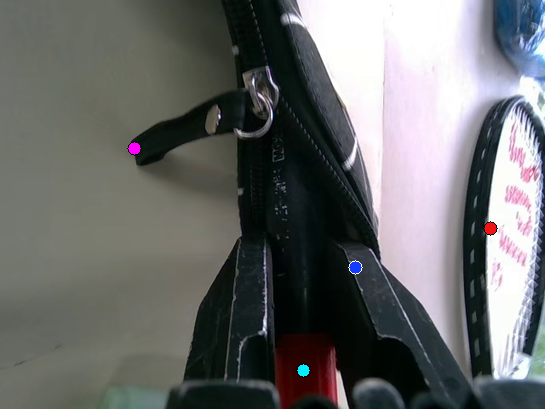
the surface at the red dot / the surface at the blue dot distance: 0.304 m
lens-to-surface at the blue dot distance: 0.072 m
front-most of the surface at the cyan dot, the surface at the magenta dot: The surface at the cyan dot
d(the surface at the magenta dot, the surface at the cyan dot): 0.092 m
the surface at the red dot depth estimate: 0.311 m
